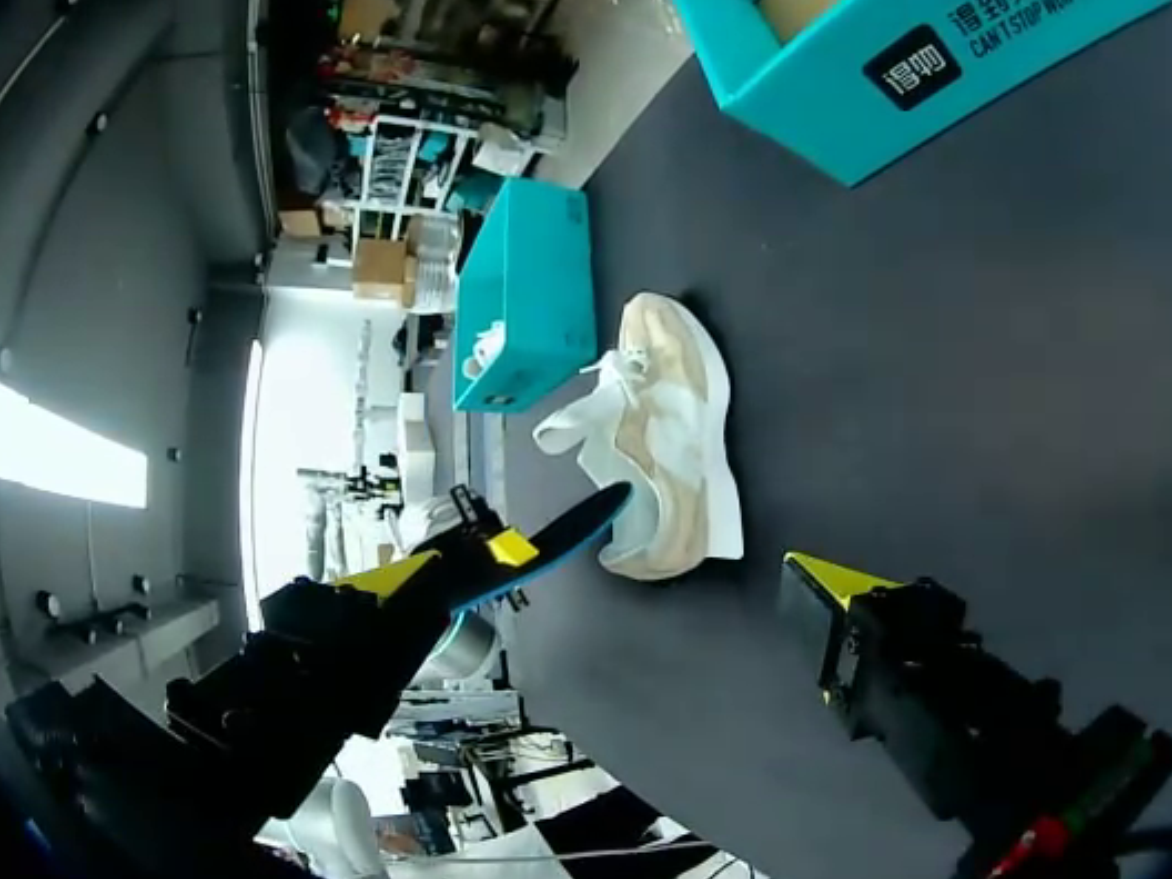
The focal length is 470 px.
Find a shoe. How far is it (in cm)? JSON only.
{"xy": [651, 431], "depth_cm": 39.0}
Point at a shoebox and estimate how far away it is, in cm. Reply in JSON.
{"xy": [829, 23], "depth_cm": 16.8}
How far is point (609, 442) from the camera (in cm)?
39.2
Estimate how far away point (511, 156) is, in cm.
331.3
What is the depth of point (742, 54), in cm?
28.1
